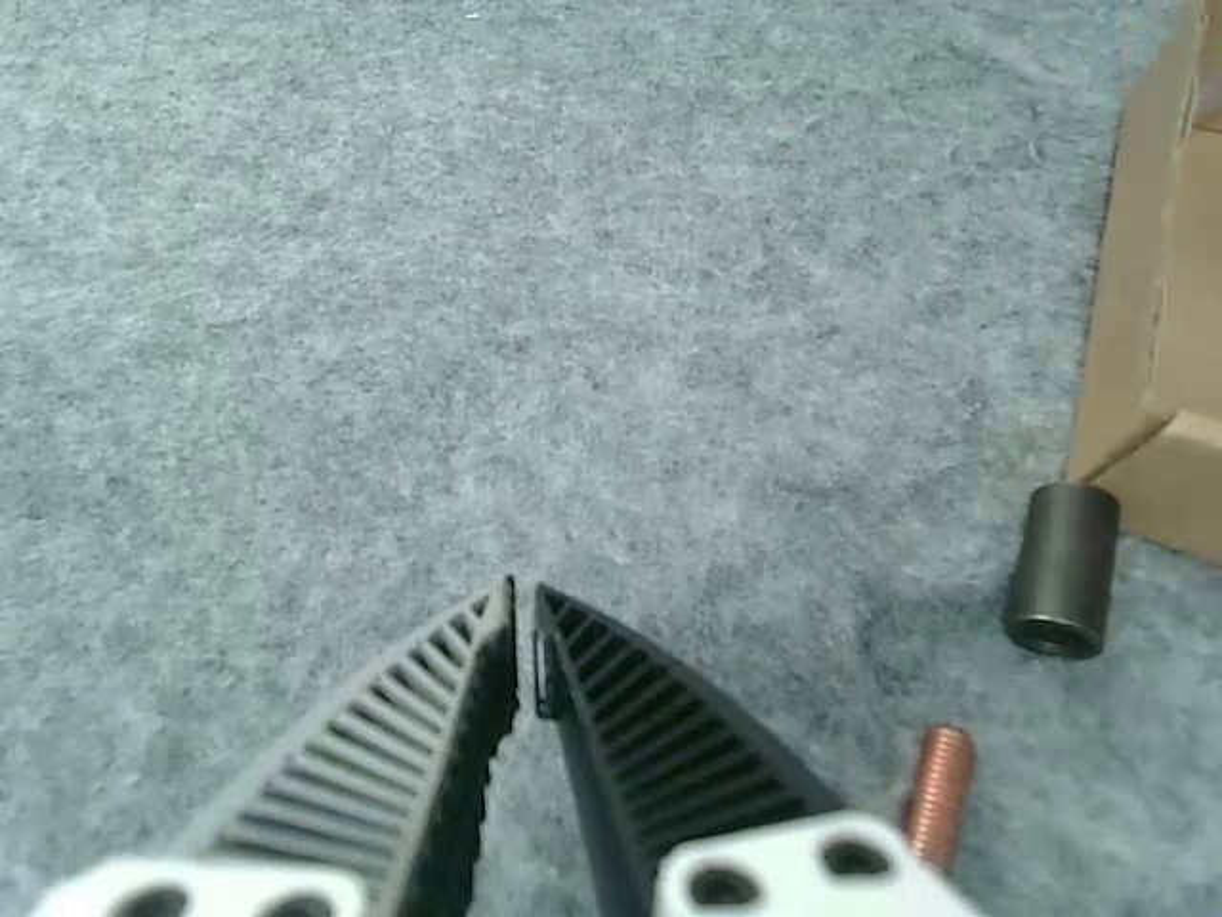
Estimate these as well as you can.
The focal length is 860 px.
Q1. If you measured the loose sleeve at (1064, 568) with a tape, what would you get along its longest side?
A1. Roughly 3.6 cm.

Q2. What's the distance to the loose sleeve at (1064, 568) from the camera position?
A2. Roughly 17.7 cm.

